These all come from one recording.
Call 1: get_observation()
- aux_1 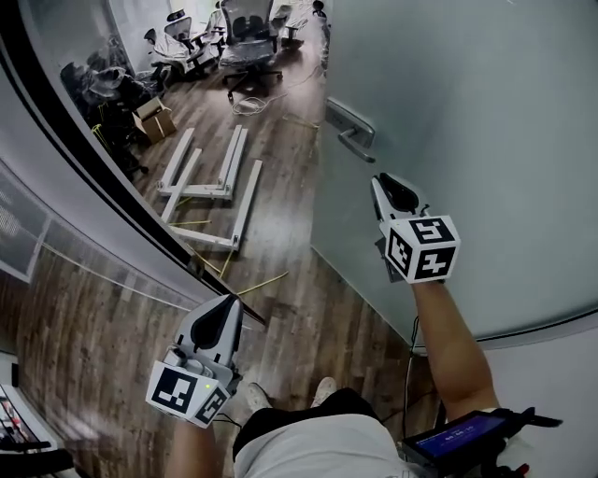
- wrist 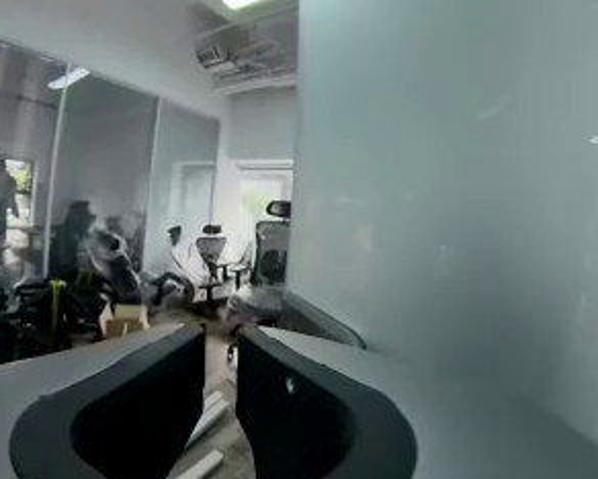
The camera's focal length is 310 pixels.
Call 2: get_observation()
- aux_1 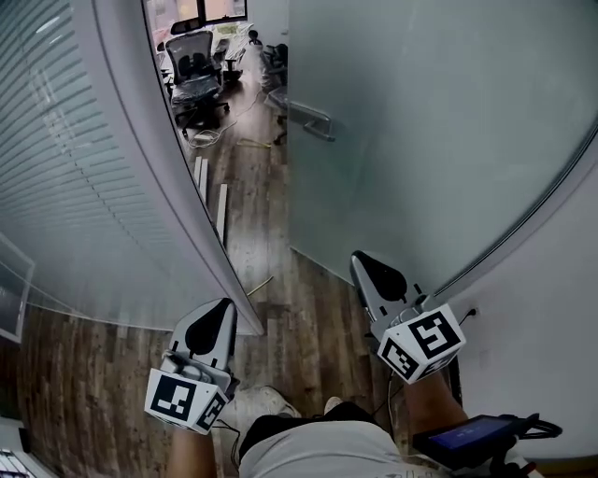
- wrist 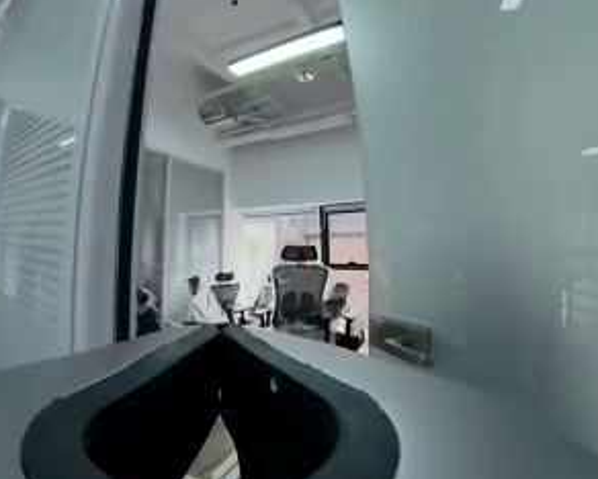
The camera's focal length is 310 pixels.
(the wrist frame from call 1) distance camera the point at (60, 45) Looks like 1.84 m.
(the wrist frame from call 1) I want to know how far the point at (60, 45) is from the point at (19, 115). My estimate is 0.77 m.
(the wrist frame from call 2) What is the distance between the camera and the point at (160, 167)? About 3.37 m.
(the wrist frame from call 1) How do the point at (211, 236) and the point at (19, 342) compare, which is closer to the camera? the point at (19, 342)
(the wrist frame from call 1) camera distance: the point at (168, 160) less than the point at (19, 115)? No.
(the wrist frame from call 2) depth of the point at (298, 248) The camera is 3.58 m from the point at (298, 248).
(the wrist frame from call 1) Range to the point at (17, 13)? Depth: 1.39 m.
